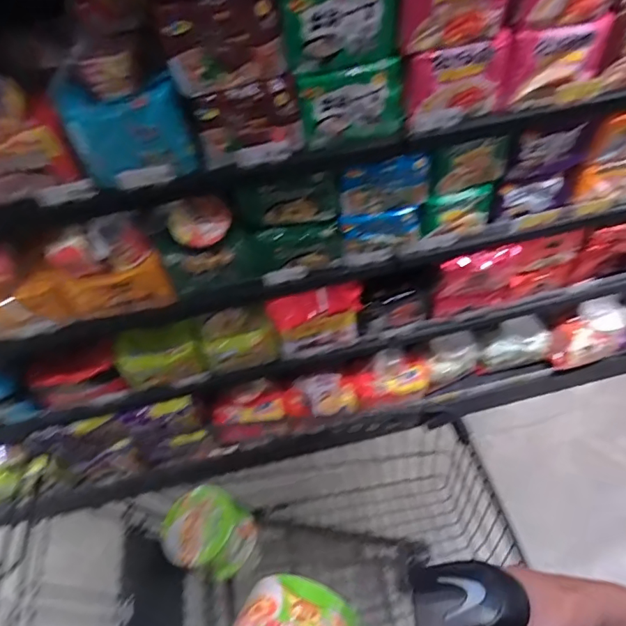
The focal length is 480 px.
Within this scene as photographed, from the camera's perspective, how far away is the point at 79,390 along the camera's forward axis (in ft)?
3.921

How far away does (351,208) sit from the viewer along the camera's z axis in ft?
3.233

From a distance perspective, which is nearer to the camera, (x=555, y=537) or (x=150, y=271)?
(x=150, y=271)

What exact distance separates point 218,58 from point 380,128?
29.9 centimetres

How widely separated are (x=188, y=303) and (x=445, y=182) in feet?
1.981

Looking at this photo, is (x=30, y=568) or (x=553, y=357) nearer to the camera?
(x=30, y=568)

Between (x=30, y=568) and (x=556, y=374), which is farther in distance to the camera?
(x=556, y=374)

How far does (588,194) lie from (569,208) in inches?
1.80

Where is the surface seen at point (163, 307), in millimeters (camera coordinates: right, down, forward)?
(-321, -13, 1037)

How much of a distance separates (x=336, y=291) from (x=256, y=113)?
43.7 centimetres

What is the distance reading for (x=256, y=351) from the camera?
1.258m

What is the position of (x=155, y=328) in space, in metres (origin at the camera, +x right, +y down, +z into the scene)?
(-0.365, 0.037, 1.123)

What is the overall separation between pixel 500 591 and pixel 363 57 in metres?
0.738

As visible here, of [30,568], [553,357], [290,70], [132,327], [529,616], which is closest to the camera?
[529,616]

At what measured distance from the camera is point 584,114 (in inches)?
35.20

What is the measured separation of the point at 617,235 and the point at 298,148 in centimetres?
83.6

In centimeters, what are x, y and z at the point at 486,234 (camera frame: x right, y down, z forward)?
(39.3, -17.8, 108.9)

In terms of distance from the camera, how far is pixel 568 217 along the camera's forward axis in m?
1.099

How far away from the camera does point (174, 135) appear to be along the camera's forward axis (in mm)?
802

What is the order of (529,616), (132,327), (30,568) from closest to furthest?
(529,616), (30,568), (132,327)

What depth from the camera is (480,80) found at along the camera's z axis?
844 mm

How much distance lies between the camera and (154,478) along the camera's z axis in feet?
5.085

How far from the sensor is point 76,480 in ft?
4.752
